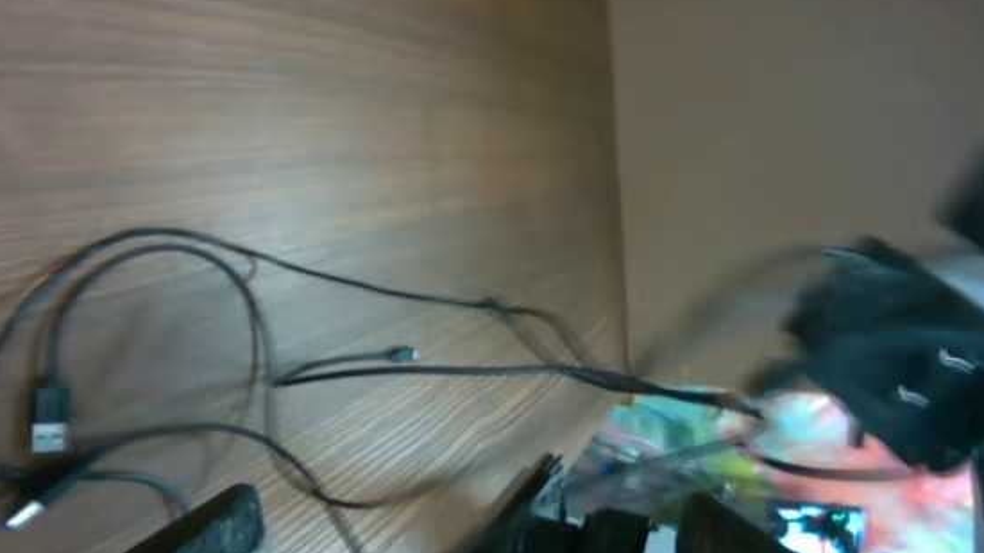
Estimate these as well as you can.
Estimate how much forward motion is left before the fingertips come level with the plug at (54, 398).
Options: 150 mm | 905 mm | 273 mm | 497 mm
150 mm
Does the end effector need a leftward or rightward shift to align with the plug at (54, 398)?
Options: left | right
left
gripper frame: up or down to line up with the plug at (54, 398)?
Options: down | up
down
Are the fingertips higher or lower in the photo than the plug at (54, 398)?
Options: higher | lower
lower
